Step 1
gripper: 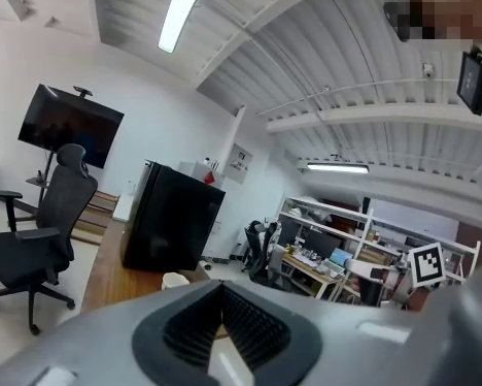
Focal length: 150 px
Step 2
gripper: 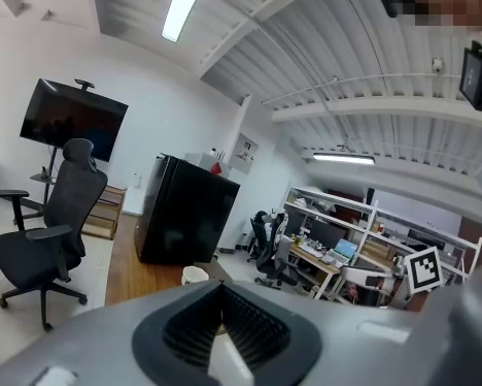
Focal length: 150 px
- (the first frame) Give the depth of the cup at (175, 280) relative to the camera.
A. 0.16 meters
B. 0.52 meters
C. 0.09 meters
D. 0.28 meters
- B
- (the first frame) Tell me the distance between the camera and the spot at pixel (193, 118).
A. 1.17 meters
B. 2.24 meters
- B
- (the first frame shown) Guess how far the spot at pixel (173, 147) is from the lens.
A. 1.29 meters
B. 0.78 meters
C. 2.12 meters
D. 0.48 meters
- C
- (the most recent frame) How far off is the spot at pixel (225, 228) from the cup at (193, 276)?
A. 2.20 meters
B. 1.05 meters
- A
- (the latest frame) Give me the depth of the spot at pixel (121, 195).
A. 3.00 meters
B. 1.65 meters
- B
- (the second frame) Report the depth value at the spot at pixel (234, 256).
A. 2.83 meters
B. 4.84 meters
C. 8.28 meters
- A
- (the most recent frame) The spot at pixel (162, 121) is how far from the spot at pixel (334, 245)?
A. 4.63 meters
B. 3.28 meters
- B
